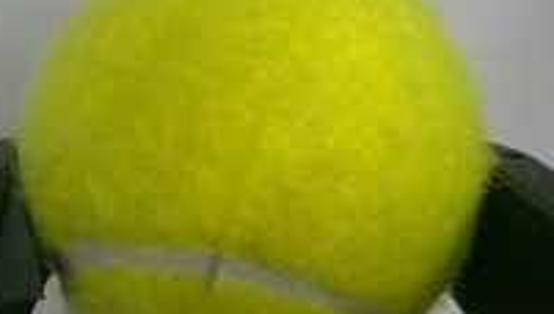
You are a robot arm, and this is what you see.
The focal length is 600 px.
Q: I need to know if the ball seen at (249, 161) is closer than 40 mm to the camera. (yes/no)
A: No.
Q: Please tell me the depth of the spot at (17, 296) as seen from the camera. Reply in plain English.
A: Seen from the camera, the spot at (17, 296) lies at a depth of 77 mm.
Q: How far from the camera would you say the spot at (169, 287) is? Reply in plain English.
A: The camera depth at the spot at (169, 287) is 62 mm.
Q: If I drew a straight line from the ball seen at (249, 161) to the spot at (17, 296), how long would it be? Reply in plain English.
A: From the ball seen at (249, 161) to the spot at (17, 296) it is 41 mm.
Q: Does the camera see the spot at (478, 4) from a shorter distance than the spot at (175, 235)? (yes/no)
A: No.
Q: Estimate the distance between the camera and the spot at (307, 249). Reply in plain English.
A: Measured from the camera, the spot at (307, 249) is 61 mm away.
Q: Give me the depth of the spot at (114, 174). Reply in plain English.
A: The z-distance from the camera to the spot at (114, 174) is 62 mm.
Q: Quick one: depth of the spot at (163, 274)? Reply in plain English.
A: As far as I can tell, the spot at (163, 274) is 61 mm from the camera.
